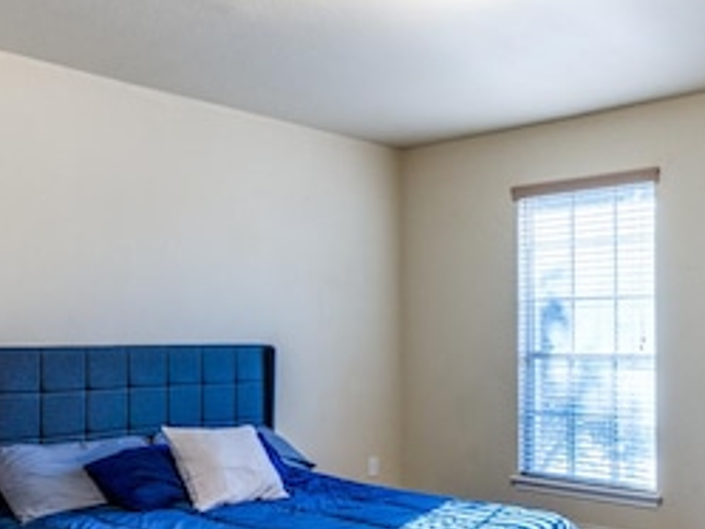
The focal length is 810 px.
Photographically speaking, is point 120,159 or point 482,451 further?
point 482,451

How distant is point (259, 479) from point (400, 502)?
66cm

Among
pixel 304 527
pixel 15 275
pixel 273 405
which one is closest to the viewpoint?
pixel 304 527

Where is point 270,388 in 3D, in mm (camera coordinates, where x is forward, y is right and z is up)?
(4647, -463, -738)

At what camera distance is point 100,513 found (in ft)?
10.8

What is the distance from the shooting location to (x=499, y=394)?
5.00m

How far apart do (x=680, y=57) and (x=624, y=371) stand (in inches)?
66.3

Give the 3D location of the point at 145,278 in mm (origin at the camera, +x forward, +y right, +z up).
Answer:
(4297, -1056, -100)

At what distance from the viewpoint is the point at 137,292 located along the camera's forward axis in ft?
13.9

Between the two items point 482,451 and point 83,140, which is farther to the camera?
point 482,451

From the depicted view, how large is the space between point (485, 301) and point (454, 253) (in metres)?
0.41

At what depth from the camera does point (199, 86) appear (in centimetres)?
435

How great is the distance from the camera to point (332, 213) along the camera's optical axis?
5.26 m

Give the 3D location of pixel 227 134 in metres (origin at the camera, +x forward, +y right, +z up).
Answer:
(4.74, -0.68, 0.70)

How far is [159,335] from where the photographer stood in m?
4.32

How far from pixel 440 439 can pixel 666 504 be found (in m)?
1.59

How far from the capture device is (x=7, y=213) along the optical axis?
12.6ft

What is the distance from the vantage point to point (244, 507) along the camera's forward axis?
3.42 metres

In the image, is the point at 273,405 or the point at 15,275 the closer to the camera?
the point at 15,275

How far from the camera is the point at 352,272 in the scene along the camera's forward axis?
5.34m

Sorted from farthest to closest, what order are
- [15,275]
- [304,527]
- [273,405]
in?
[273,405], [15,275], [304,527]

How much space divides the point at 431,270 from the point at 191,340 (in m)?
1.78

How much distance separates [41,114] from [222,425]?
176 cm
